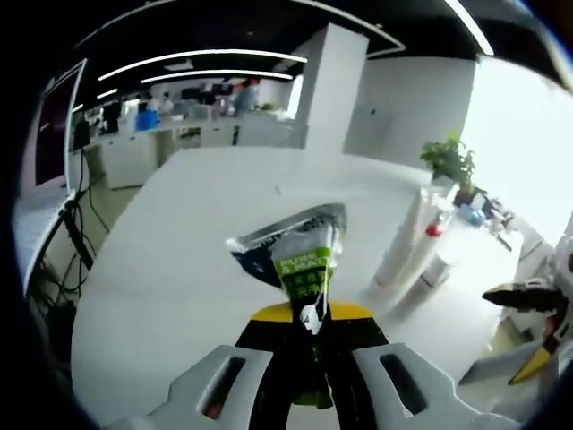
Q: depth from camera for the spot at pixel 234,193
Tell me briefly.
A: The camera sees the spot at pixel 234,193 at a depth of 18.9 inches.
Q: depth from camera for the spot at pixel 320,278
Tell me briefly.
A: The camera sees the spot at pixel 320,278 at a depth of 4.2 inches.
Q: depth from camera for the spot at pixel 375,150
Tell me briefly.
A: The camera sees the spot at pixel 375,150 at a depth of 110.1 inches.
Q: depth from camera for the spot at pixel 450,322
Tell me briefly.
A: The camera sees the spot at pixel 450,322 at a depth of 8.7 inches.
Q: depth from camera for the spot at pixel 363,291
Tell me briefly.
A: The camera sees the spot at pixel 363,291 at a depth of 10.8 inches.
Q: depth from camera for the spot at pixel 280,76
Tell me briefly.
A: The camera sees the spot at pixel 280,76 at a depth of 153.9 inches.
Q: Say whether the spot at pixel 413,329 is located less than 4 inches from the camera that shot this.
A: No
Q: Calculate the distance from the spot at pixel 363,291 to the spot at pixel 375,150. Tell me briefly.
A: The distance from the spot at pixel 363,291 to the spot at pixel 375,150 is 118.5 inches.
